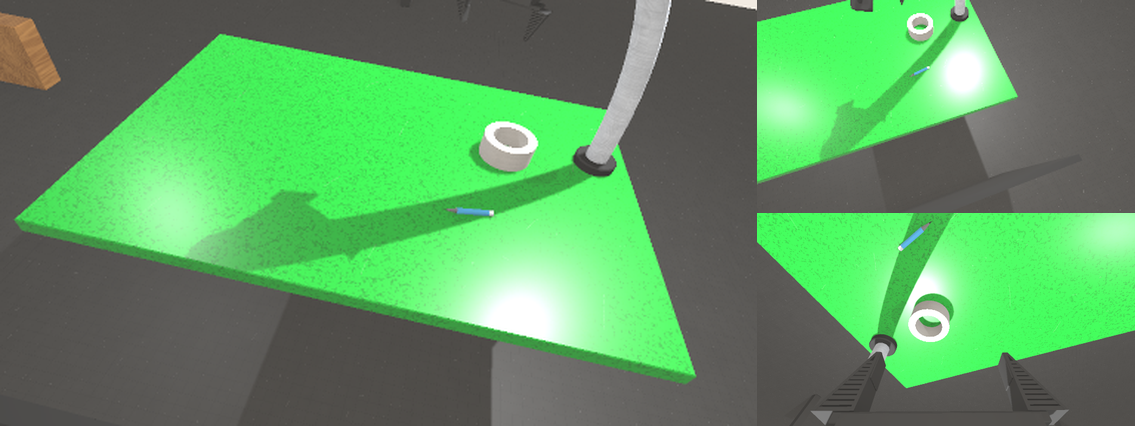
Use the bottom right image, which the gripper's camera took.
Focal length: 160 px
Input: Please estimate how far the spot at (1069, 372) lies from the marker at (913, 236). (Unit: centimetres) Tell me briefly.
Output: Just about 206.4 centimetres.
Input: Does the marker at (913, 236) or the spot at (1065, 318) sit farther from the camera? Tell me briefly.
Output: Looks like the spot at (1065, 318).
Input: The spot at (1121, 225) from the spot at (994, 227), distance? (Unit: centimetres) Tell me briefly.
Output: 26.5 centimetres or so.
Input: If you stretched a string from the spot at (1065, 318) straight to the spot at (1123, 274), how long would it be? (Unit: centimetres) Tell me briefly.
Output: Close to 15.8 centimetres.
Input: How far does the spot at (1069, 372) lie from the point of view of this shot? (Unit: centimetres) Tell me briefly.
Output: Depth: 168.2 centimetres.
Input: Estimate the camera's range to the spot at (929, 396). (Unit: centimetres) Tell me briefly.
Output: Looks like 203.7 centimetres.
